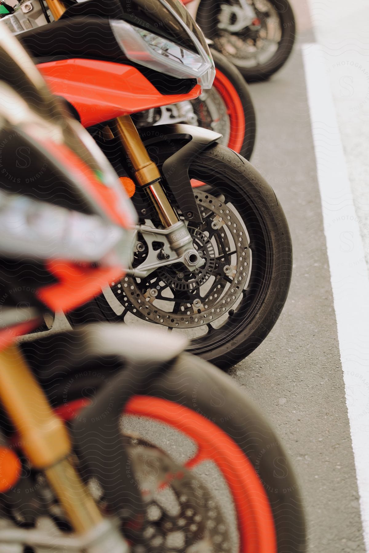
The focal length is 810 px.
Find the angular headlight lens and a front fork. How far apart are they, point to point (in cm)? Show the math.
Angular headlight lens: pixel (163, 53), depth ≈ 190.8 cm
Front fork: pixel (155, 191), depth ≈ 199.4 cm
Gap across the image ≈ 31.6 cm
Depth gap = 199.4 − 190.8 = 8.6 cm
Distance = √(gap across the image² + depth gap²) = √(31.6² + 8.6²) = 32.7 cm
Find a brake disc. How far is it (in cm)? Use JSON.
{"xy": [200, 284], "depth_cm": 210.1}
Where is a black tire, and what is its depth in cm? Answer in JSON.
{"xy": [260, 247], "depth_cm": 208.3}
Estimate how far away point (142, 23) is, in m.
1.884
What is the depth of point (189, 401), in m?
1.462
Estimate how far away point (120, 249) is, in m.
1.286
